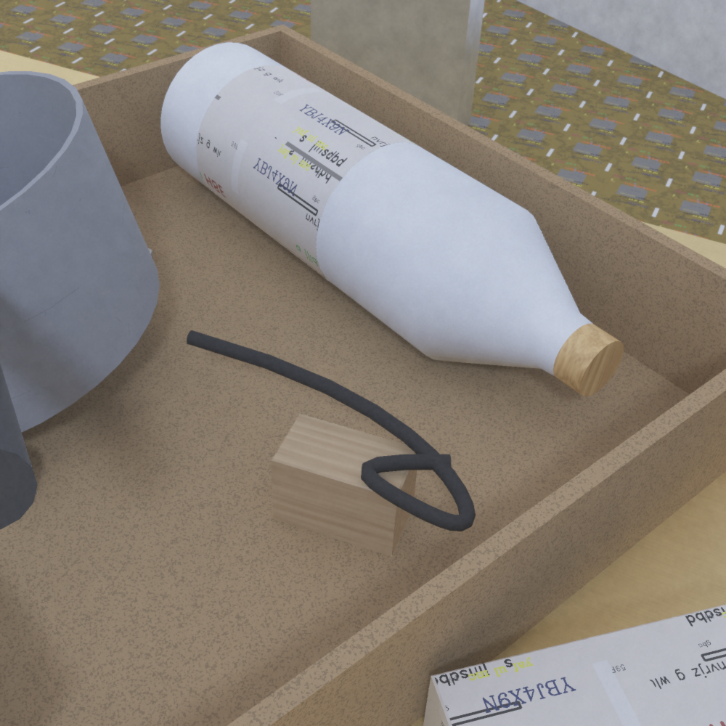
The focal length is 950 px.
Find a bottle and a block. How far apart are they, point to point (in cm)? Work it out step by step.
Bottle: pixel (381, 218), depth ≈ 46.6 cm
Block: pixel (336, 486), depth ≈ 38.9 cm
Gap across the image ≈ 12.2 cm
Depth gap = 46.6 - 38.9 = 7.7 cm
Distance = √(gap across the image² + depth gap²) = √(12.2² + 7.7²) = 14.4 cm
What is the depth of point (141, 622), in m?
0.379
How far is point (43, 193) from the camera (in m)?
0.377
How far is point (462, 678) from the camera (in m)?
0.325
